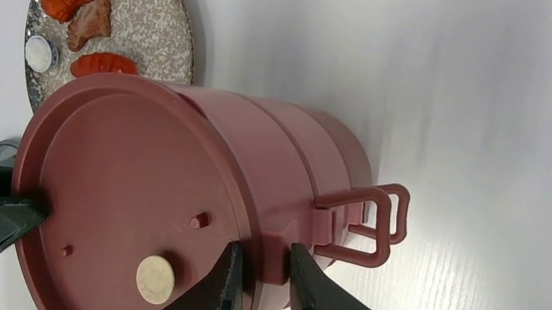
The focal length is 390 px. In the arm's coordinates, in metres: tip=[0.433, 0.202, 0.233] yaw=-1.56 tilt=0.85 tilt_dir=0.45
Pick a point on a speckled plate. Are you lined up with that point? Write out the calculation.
Speckled plate: pixel (152, 33)
Spot straight below the gripper: (267, 250)
Gap right in the image ~ -0.244 m
Gap up in the image ~ 0.167 m
Image right, in the arm's axes = (cos(yaw), sin(yaw)) = (cos(-1.56), sin(-1.56)) = (0.011, -1.000)
Image up, in the arm's axes = (-sin(yaw), cos(yaw)) = (1.000, 0.011)
Move = gap right * image right + gap up * image up = -0.244 * (0.011, -1.000) + 0.167 * (1.000, 0.011) = (0.164, 0.246) m
New position = tip + move = (0.433, 0.202) + (0.164, 0.246) = (0.597, 0.448) m
Distance to move = sqrt(0.164**2 + 0.246**2) = 0.296 m
Lined up (within 0.02 m)? 0.296 >= 0.02, so no
